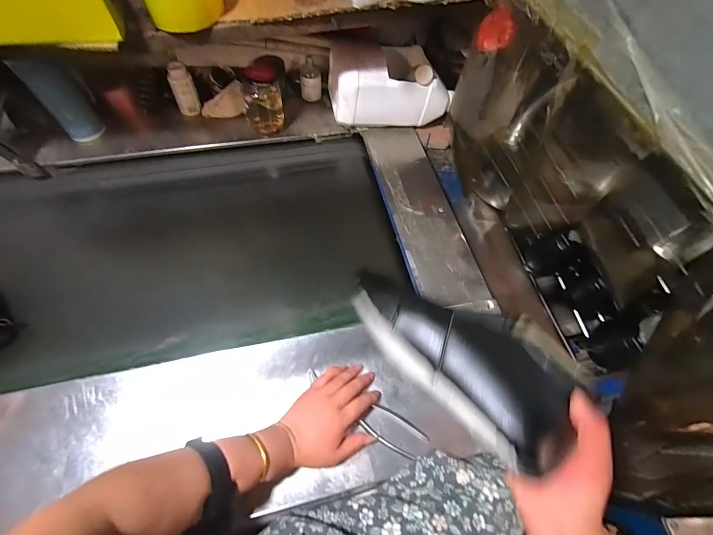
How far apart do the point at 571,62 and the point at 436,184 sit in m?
0.31

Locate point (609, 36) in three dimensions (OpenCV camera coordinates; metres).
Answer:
(0.327, -0.298, 0.424)

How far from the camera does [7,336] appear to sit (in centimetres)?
54.2

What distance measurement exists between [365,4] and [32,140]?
2.604 ft

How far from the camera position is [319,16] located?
536 mm

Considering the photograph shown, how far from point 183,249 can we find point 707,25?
84.9 cm

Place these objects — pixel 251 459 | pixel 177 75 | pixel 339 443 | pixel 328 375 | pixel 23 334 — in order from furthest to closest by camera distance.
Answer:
pixel 177 75, pixel 23 334, pixel 328 375, pixel 339 443, pixel 251 459

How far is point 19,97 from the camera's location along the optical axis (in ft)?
2.32

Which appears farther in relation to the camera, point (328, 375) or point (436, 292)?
point (436, 292)

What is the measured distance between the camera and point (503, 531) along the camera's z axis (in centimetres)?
39.3

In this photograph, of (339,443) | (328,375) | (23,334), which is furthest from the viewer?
(23,334)

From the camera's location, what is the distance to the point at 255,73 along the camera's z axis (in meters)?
0.68

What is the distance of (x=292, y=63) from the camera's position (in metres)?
0.85

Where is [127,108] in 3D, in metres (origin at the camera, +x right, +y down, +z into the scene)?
(-0.545, -0.380, 0.780)

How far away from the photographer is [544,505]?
286 mm

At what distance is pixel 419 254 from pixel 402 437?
319 millimetres

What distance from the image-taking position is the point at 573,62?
1.582 ft

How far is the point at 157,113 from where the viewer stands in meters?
0.81

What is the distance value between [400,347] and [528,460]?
147 millimetres

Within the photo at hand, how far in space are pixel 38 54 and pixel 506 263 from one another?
1.06 m

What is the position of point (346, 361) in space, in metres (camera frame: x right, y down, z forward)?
(-0.017, 0.150, 0.526)

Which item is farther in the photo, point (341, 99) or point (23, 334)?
point (341, 99)
